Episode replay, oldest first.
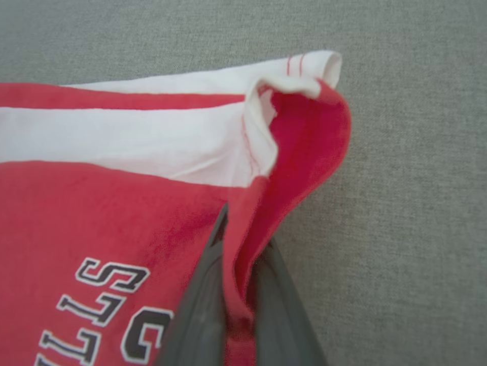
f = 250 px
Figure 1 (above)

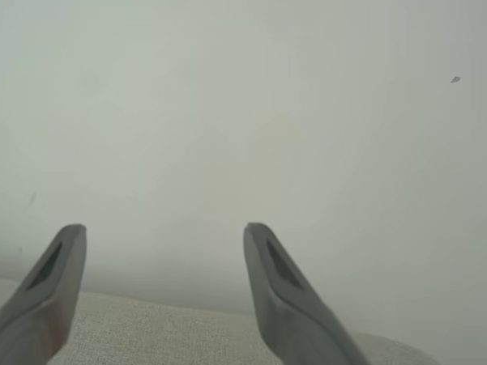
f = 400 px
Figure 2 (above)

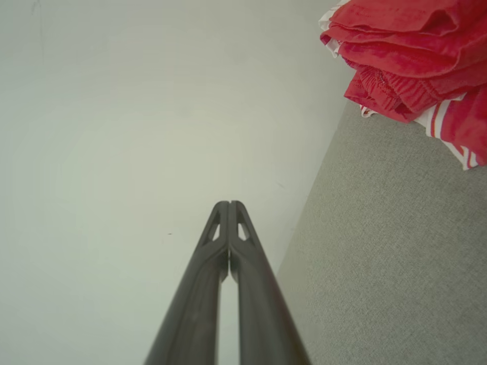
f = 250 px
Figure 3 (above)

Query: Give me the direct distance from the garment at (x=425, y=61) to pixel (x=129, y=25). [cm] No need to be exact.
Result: 45 centimeters
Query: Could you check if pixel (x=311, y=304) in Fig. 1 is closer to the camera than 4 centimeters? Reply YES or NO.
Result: NO
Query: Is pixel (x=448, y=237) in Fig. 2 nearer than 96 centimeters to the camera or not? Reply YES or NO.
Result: YES
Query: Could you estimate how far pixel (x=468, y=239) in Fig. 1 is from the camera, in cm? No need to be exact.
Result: 9 centimeters
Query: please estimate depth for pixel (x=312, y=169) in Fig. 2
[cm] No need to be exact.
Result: 39 centimeters
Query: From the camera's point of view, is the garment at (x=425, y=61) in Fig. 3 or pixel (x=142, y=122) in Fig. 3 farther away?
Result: Pixel (x=142, y=122) in Fig. 3
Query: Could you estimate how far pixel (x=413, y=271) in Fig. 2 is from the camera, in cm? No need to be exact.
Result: 46 centimeters
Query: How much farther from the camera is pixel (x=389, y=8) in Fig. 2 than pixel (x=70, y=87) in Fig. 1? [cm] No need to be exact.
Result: 16 centimeters
